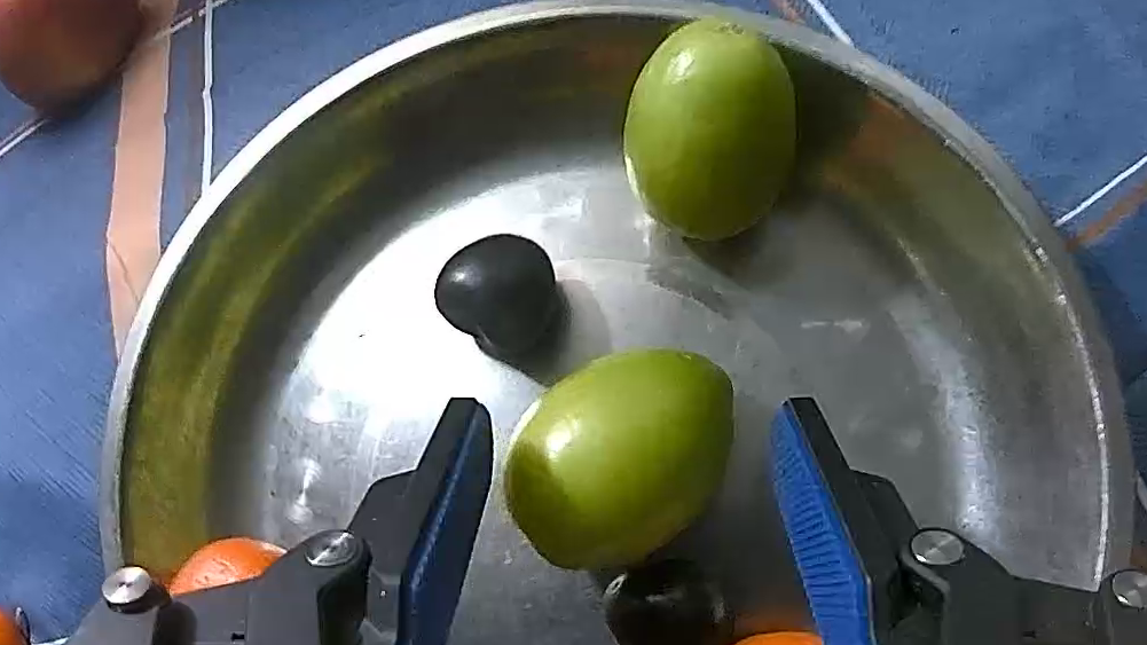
Question: Suppose the camera were aimed squarely at the green fruit at (619, 453). Which way, left or right, should it pan to center the brown fruit at (59, 8)?
Answer: left

Question: Compared with the green fruit at (619, 453), does the brown fruit at (59, 8) need the focus ring turned more toward minimum focus?
Answer: no

Question: If the camera's near clipping plane were pushed steadily outward, which of the brown fruit at (59, 8) or the green fruit at (619, 453) would get clipped first?
Answer: the green fruit

Question: If the brown fruit at (59, 8) were shoved straight away from the green fruit at (619, 453), which way would it slide in the camera's view, right or left?
Answer: left

